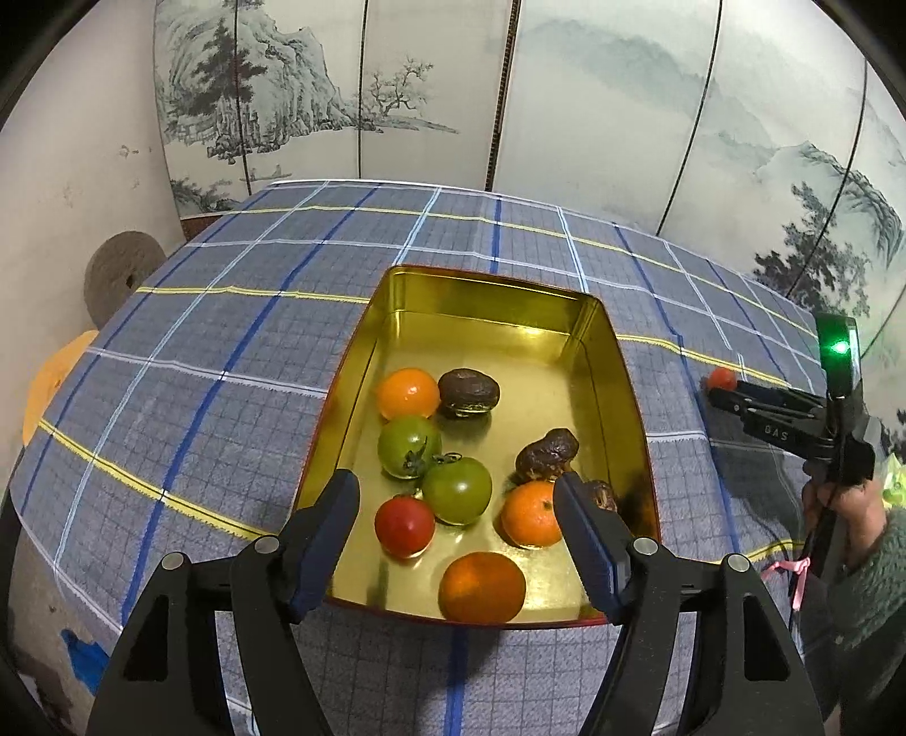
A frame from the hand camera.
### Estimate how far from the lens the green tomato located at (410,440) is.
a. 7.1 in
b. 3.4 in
a. 7.1 in

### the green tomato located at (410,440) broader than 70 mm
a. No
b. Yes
a. No

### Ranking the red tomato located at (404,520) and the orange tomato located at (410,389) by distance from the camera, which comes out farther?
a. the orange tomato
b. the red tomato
a. the orange tomato

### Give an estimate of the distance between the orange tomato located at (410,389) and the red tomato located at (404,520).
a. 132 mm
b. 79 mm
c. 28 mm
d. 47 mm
b. 79 mm

